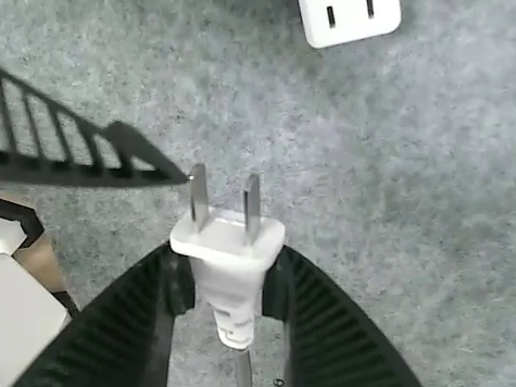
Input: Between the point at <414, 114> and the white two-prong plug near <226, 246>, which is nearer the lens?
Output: the white two-prong plug near <226, 246>
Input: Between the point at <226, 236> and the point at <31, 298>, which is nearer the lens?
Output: the point at <226, 236>
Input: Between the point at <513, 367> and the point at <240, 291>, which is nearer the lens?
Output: the point at <240, 291>
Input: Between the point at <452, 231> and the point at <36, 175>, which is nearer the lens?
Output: the point at <36, 175>
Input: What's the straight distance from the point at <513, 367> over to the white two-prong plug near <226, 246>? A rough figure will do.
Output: 203 mm
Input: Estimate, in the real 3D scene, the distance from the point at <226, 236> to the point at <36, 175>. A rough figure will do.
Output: 48 mm
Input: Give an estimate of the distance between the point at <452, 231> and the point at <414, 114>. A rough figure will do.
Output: 57 mm
